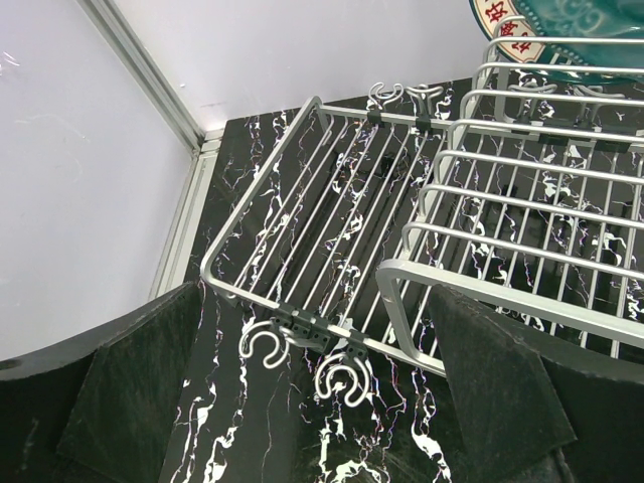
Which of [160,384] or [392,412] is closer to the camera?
[160,384]

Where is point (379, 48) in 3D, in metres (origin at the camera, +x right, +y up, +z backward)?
(0.085, 0.294, -0.584)

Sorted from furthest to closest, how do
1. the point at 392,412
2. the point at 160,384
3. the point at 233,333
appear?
the point at 233,333, the point at 392,412, the point at 160,384

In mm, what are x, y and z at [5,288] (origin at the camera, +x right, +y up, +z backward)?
(-330, -45, -403)

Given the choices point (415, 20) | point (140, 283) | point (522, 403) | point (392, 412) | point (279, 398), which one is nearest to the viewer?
point (522, 403)

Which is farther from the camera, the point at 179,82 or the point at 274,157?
the point at 179,82

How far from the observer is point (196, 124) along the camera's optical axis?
28.53 inches

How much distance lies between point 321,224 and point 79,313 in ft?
1.075

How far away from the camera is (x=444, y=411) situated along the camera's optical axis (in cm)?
37.9

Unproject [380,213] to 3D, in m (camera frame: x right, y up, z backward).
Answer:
(0.076, 0.042, -0.523)

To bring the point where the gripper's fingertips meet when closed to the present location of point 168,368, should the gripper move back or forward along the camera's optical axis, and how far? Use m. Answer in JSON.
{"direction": "back", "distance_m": 0.033}

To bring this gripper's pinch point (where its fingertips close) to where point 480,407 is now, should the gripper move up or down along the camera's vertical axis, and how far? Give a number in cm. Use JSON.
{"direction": "down", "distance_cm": 2.5}

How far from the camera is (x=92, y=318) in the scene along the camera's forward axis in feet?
1.660

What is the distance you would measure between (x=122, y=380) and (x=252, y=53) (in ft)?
2.003

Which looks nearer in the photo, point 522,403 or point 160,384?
point 522,403

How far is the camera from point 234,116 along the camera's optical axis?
27.97 inches

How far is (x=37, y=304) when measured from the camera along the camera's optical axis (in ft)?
1.430

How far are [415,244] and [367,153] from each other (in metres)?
0.368

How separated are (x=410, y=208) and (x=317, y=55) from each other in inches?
11.20

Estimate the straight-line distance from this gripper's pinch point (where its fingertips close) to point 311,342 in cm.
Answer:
27.5

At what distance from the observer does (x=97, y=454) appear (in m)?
0.079

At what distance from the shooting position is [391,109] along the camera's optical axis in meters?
0.625

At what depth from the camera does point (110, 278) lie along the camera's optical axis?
54.0cm

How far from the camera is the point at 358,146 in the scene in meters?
0.597

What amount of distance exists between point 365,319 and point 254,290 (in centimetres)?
15.3

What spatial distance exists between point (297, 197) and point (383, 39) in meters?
0.264

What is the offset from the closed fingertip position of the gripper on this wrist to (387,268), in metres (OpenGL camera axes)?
(0.038, 0.007, -0.069)
